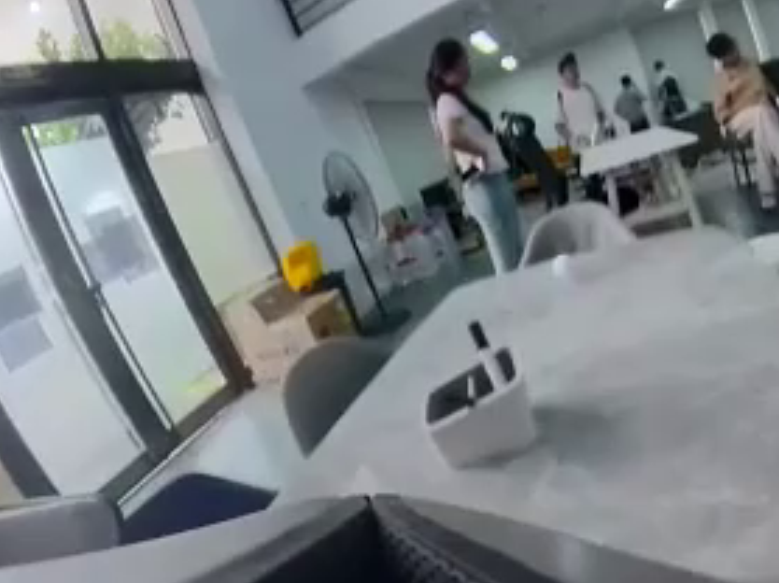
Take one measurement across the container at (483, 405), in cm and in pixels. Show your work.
Physical span ≈ 10.8 cm
Opposite edges: (431, 439), (524, 392)
Span in pixels = √((524 - 431)² + (439 - 392)²) = 104 px
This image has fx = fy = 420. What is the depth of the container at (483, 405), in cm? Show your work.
Distance = focal length · physical span / span in pixels = 420 · 10.8 / 104 = 43.6 cm
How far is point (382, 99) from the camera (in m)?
5.714
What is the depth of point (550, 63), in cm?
550.8
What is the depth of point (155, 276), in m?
2.696
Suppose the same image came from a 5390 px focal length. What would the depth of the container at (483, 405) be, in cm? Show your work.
Distance = focal length · physical span / span in pixels = 5390 · 10.8 / 104 = 559.7 cm
